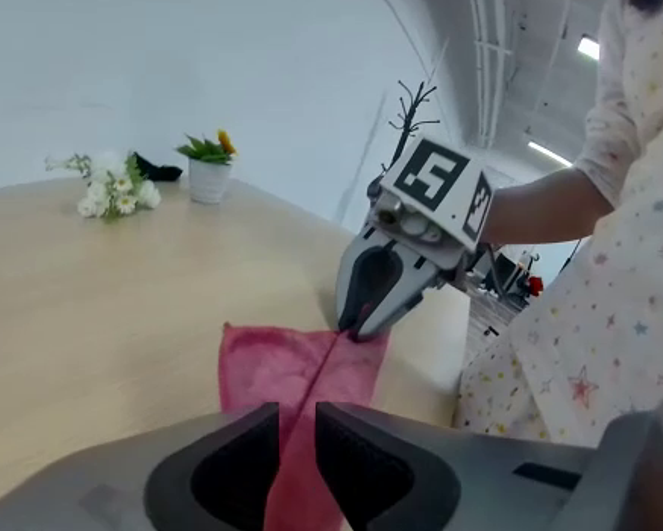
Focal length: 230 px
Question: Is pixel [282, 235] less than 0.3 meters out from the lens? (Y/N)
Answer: N

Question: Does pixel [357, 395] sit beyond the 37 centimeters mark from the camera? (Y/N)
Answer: N

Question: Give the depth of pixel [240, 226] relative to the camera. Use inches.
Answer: 16.8 inches

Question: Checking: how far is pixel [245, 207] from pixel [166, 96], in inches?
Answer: 20.3 inches

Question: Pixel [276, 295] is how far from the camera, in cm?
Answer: 26.4 centimeters

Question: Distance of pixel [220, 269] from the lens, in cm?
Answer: 27.0 centimeters

